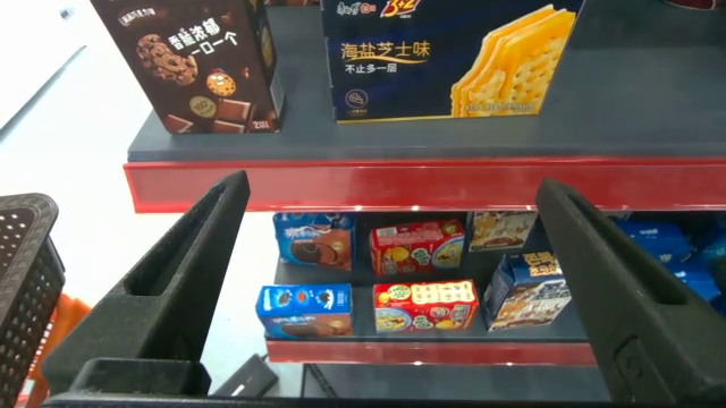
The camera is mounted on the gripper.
Operator: Does the camera see the dark basket located at <23, 296> at a greater distance than the point at <609, 260>? Return a boolean.
Robot: True
Operator: Does the camera see the point at <438, 203> at a greater distance than the point at <183, 324>? Return a boolean.
Robot: True
Operator: Does the camera see the point at <196, 290> at a greater distance than the point at <386, 202>? Return a boolean.
Robot: False
Operator: Does the camera see the point at <500, 302> at a greater distance than the point at <229, 190>? Return a boolean.
Robot: True
Operator: Please give distance of the dark basket located at <23, 296> from the point at <229, 190>. (in meters) Tell me briefly.
Robot: About 0.285 meters.
Operator: Distance, the point at <609, 260> to the point at <183, 324> (meters)? Tell me briefly.
Robot: Straight line: 0.103 meters.
